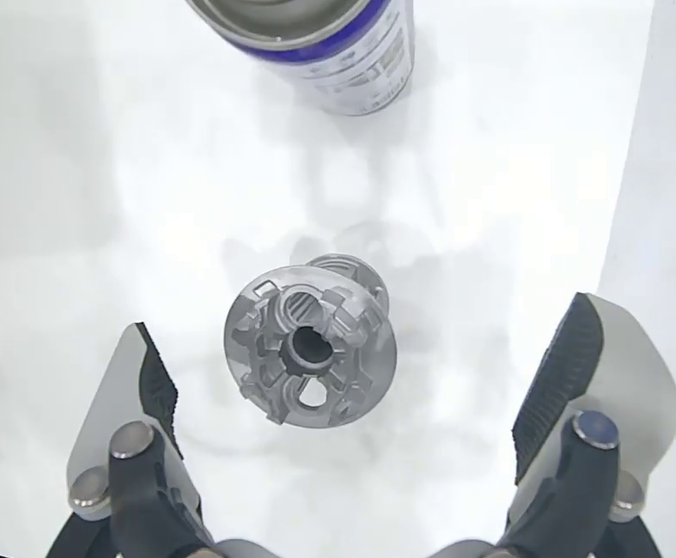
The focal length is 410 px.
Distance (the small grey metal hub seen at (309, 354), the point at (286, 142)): 9 cm
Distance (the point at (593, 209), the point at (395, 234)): 8 cm
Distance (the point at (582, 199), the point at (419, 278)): 7 cm
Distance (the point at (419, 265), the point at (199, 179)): 10 cm
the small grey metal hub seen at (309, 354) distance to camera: 14 cm
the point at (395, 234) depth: 17 cm
